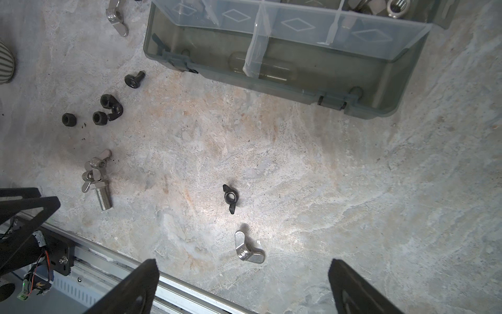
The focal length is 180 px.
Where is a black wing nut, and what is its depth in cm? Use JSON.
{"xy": [230, 197], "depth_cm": 26.1}
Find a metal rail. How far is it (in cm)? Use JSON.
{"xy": [174, 288], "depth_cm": 30.2}
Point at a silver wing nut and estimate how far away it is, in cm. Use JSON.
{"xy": [243, 252], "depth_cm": 24.6}
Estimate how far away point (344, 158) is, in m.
0.217
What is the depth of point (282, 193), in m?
0.241
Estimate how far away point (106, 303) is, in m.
0.065
